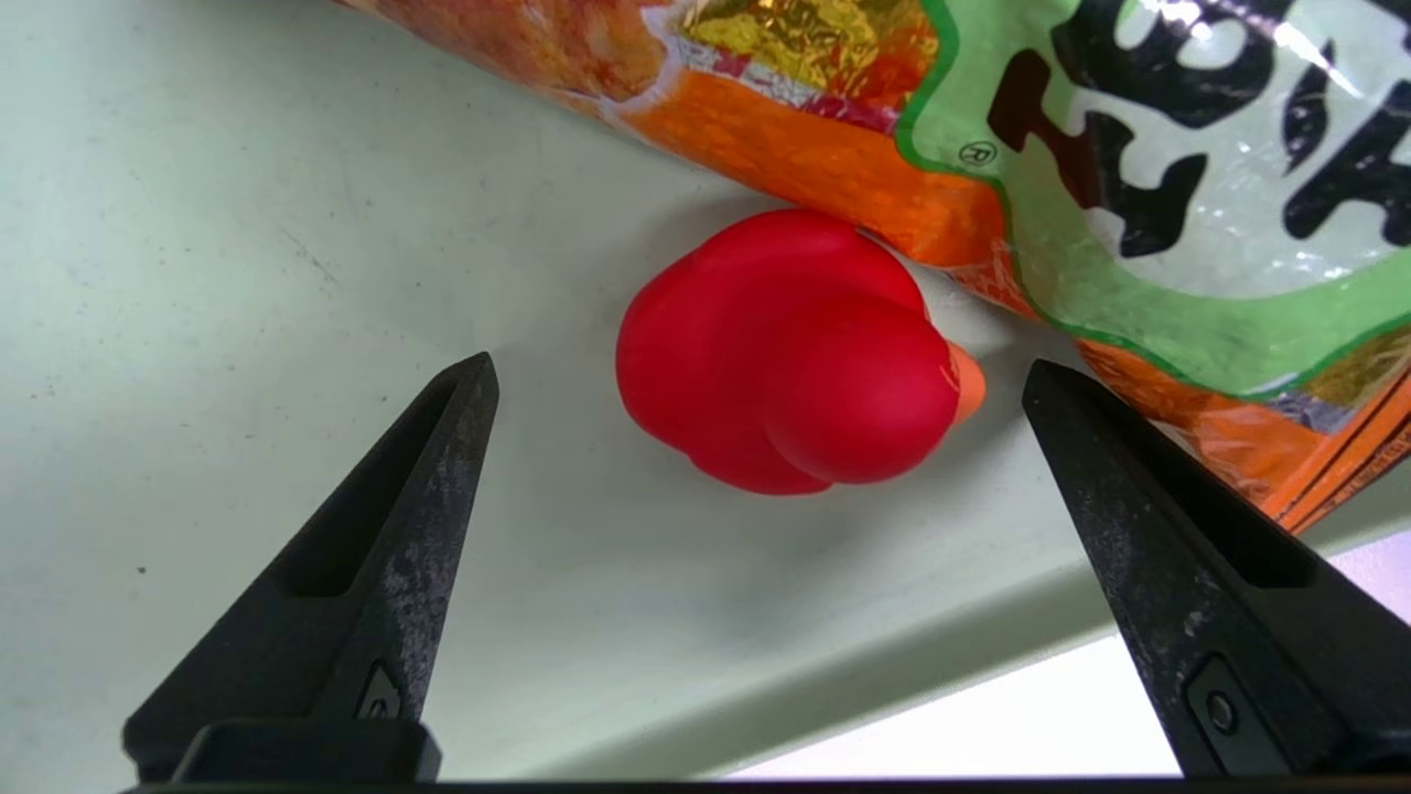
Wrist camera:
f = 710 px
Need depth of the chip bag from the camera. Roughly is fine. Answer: 7 centimetres
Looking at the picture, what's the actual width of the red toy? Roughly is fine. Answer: 4 centimetres
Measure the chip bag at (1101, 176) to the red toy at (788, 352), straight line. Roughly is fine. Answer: 4 centimetres
